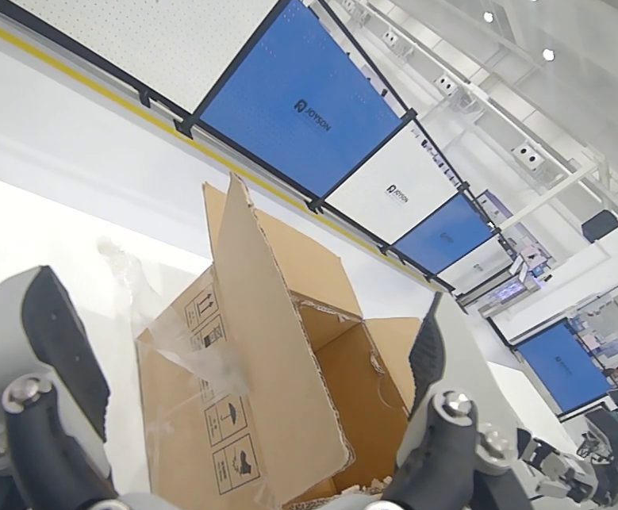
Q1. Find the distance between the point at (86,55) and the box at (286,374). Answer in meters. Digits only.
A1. 2.41

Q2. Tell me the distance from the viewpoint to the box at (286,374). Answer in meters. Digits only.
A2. 0.24

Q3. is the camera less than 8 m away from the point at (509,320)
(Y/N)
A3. Y

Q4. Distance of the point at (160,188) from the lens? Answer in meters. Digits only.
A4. 1.89

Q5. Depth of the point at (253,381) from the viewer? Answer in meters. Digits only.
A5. 0.28

